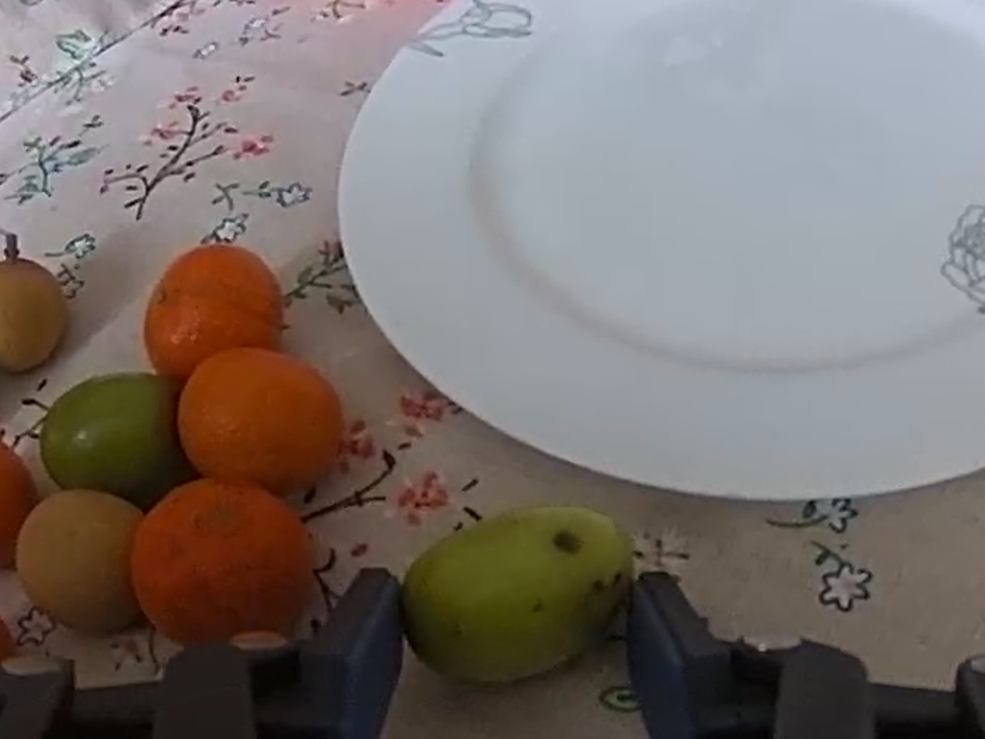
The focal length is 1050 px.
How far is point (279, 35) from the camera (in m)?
0.327
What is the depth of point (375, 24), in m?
0.323
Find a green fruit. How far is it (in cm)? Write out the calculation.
Location: (518, 592)
Opposite edges: (504, 512), (537, 677)
Size in the image = sqrt((537 - 504)^2 + (677 - 512)^2) = 168 px
Physical size: about 2.7 cm
Depth = focal length * physical size / size in the image = 1050 * 2.7 / 168 = 16.9 cm
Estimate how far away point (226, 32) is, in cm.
34.2
